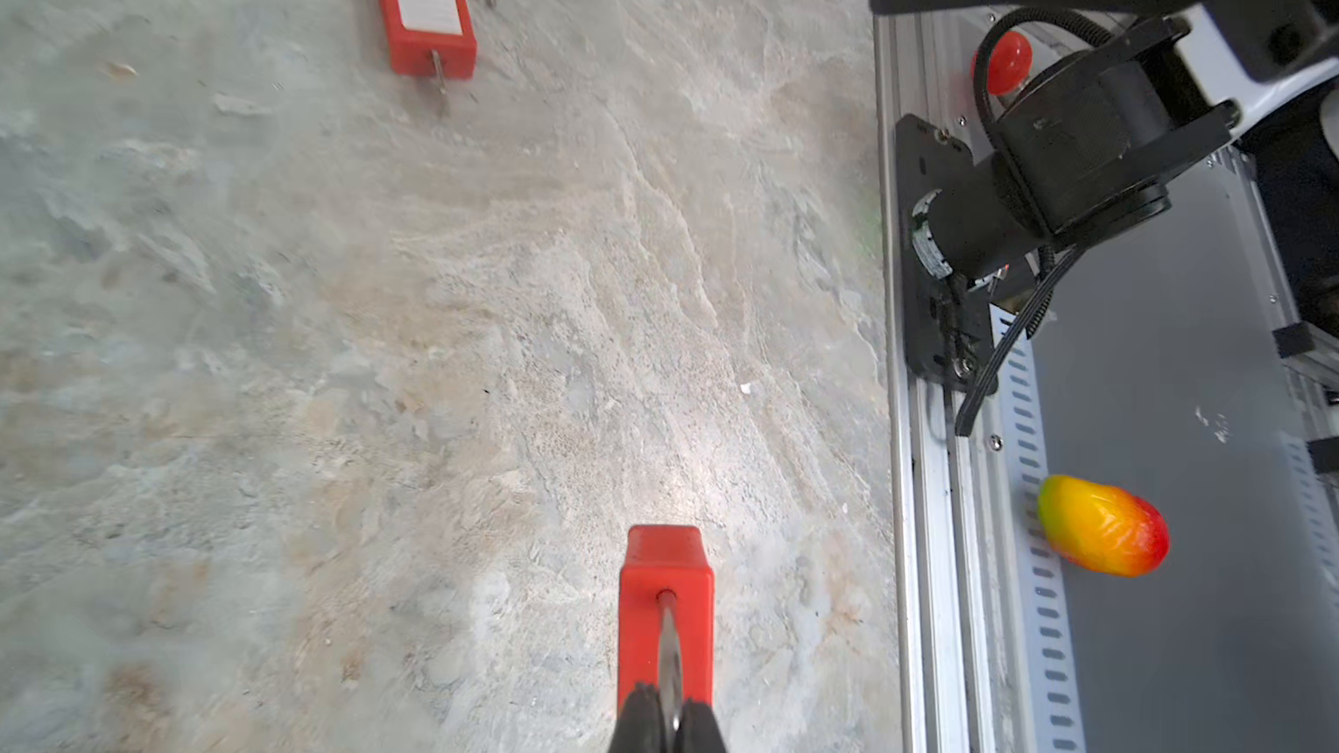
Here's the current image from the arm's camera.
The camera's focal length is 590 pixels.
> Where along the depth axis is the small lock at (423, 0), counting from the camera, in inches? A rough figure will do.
11 inches
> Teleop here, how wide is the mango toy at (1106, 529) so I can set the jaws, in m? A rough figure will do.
0.05 meters
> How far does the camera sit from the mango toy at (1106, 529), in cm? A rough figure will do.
34 centimeters
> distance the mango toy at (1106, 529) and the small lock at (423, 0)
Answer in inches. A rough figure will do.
18 inches
